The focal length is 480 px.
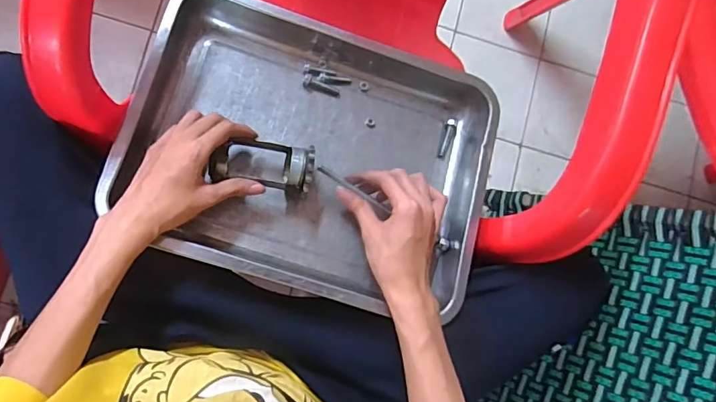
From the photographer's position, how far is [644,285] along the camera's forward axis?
732 millimetres

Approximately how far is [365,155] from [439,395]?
267mm

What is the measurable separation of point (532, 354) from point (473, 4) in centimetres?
81.6

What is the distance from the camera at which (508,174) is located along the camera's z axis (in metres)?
1.10

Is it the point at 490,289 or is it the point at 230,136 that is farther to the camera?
the point at 490,289

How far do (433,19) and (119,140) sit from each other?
40.7cm

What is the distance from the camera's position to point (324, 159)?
21.88 inches

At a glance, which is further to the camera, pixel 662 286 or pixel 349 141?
pixel 662 286

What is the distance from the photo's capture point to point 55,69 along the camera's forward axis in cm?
36.4

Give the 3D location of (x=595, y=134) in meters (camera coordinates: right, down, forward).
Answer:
(0.208, -0.060, 0.462)

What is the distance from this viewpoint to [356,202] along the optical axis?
521mm

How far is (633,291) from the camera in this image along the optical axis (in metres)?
0.74

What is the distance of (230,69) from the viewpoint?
0.54 meters

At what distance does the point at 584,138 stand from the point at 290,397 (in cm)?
38.1

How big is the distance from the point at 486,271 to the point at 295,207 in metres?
0.23

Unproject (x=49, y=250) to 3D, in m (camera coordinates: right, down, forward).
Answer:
(-0.313, 0.050, 0.444)

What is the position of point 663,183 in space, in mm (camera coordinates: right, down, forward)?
(692, -43, 1222)

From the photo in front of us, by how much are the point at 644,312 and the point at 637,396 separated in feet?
0.36

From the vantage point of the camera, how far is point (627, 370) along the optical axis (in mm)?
705

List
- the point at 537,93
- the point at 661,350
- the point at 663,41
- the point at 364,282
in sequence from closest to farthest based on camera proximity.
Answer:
1. the point at 663,41
2. the point at 364,282
3. the point at 661,350
4. the point at 537,93

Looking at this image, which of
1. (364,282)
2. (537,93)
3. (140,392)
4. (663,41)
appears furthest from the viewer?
(537,93)

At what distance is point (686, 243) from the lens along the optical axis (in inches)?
28.33
